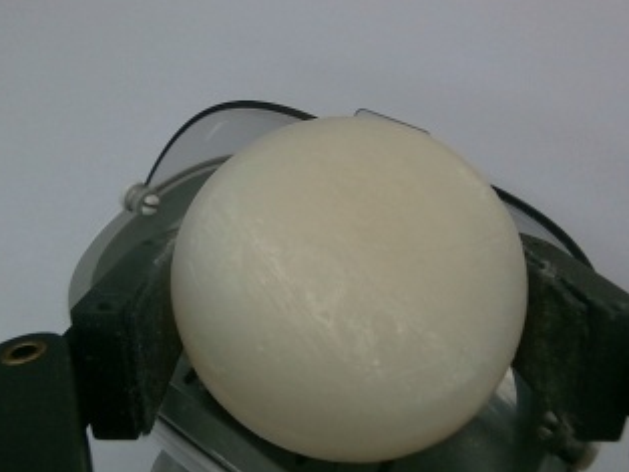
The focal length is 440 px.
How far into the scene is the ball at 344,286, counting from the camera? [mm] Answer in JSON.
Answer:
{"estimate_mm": 70}
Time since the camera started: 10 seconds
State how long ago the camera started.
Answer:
The camera started 10 seconds ago.
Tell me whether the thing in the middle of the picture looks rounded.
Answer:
Yes, it has a rounded outline.
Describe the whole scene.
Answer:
A cream-white ball with a slightly scuffed surface sits between two dark, blocky gripper jaws. Behind it are parts of a device with clear, black-edged curved panels, against a plain pale grey background.
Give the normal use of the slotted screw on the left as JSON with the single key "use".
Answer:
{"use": "fastening parts together"}
